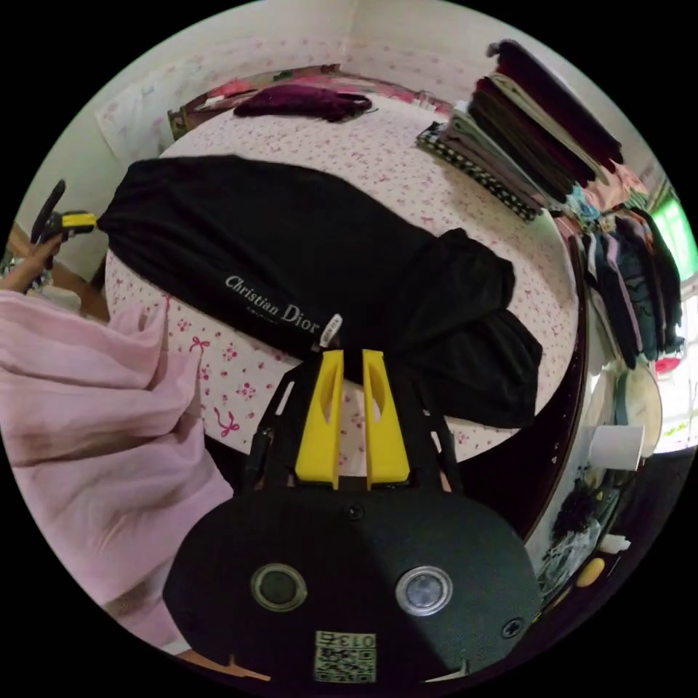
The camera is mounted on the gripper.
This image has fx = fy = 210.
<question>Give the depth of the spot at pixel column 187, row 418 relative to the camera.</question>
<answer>9.9 in</answer>
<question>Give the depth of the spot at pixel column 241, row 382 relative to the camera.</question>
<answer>10.7 in</answer>
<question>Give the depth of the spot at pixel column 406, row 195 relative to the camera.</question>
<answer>14.5 in</answer>
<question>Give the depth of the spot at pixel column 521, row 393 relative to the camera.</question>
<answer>11.9 in</answer>
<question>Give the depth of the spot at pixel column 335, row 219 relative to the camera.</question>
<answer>12.7 in</answer>
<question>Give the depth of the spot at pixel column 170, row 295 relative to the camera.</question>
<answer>10.7 in</answer>
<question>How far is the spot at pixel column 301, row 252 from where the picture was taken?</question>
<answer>11.9 in</answer>
